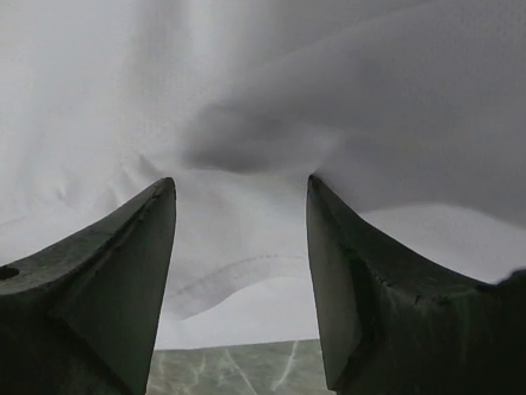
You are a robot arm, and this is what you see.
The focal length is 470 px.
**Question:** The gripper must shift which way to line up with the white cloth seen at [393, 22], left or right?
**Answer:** right

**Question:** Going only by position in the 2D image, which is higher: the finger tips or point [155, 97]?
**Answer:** point [155, 97]

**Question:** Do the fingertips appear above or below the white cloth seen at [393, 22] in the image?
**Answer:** below

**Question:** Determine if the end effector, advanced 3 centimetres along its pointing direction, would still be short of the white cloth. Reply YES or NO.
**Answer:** NO

